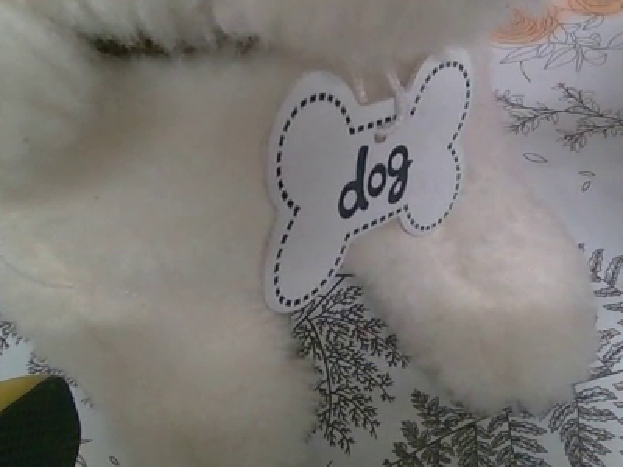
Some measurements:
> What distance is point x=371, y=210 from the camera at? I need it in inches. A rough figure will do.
roughly 4 inches
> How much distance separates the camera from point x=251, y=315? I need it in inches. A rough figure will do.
roughly 5 inches
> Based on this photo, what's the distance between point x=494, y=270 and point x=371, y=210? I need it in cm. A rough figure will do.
roughly 5 centimetres
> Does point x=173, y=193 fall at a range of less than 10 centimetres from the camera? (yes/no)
yes
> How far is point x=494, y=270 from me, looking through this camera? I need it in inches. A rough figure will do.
roughly 5 inches
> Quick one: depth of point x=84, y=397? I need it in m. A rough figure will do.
roughly 0.18 metres
